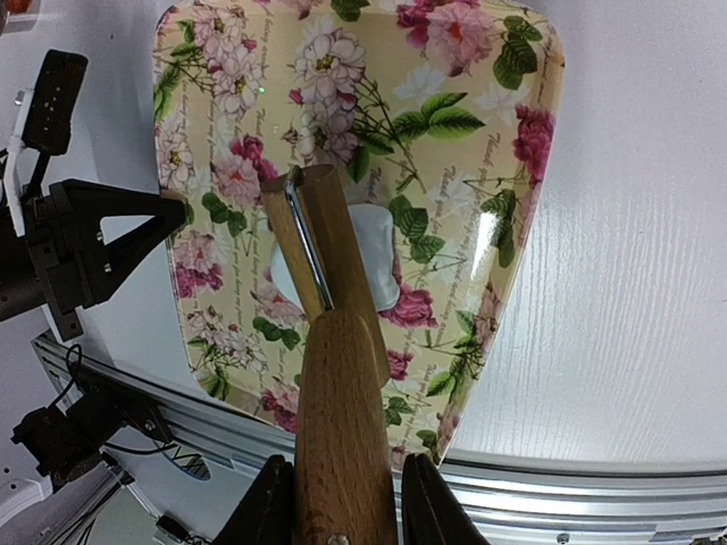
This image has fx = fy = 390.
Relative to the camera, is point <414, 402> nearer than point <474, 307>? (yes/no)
No.
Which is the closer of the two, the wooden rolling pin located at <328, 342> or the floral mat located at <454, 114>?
The wooden rolling pin.
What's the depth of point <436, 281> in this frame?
198 mm.
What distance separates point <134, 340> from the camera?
349 mm.
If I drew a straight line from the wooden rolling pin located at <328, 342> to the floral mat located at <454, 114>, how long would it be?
112 mm.
